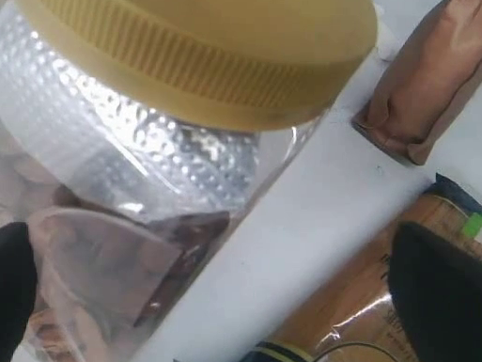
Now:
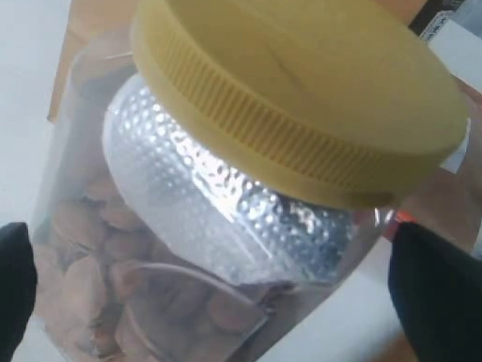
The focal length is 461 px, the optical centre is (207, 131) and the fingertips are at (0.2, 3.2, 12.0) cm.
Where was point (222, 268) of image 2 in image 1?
[127, 206]
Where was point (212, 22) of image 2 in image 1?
out of view
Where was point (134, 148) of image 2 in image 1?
[16, 82]
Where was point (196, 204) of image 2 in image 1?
[89, 139]
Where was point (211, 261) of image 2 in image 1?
[115, 200]
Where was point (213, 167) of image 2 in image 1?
[103, 97]
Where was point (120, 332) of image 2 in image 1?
[45, 287]
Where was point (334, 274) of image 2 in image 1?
[241, 200]
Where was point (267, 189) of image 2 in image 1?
[164, 116]
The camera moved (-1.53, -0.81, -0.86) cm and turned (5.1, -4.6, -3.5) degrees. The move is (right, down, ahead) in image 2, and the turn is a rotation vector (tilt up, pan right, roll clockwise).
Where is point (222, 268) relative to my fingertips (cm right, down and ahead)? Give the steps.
In image 1: (127, 206)
Lens distortion: small
With the camera's turn undone = (127, 206) rotated by (-5.1, 4.6, 3.5) degrees = (158, 244)
Parallax in x = 158 − 222 = -64 px
Pixels from centre = 158 − 207 = -49 px
Depth = (focal length × move right − pixels from centre × move ahead) / parallax = (461 × (-1.53) − (-49) × (-0.86)) / (-64) = (-705.33 − 42.14) / (-64) = -747.47 / (-64) = 11.7 cm
Right of the camera = (x − centre x) × depth / focal length = (222 − 207) × 11.7 / 461 = 0.4 cm
Down from the camera = (y − centre y) × depth / focal length = (268 − 131) × 11.7 / 461 = 3.5 cm
From the fingertips = (right, down, depth) − fingertips = (0.4, 3.5, 11.7) − (0.2, 3.2, 12.0) = (0.2, 0.3, -0.3) cm
Would the fingertips close on that exact spot? yes
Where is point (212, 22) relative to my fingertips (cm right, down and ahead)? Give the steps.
In image 1: out of view, so can't triangulate
Depth by eye ≈ 10.0 cm
Right of the camera = (x − centre x) × depth / focal length = (212 − 207) × 10.0 / 461 = 0.1 cm
Down from the camera = (y − centre y) × depth / focal length = (22 − 131) × 10.0 / 461 = -2.4 cm
From the fingertips = (right, down, depth) − fingertips = (0.1, -2.4, 10.0) − (0.2, 3.2, 12.0) = (-0.1, -5.6, -2.0) cm
Would the fingertips close on that exact spot? no
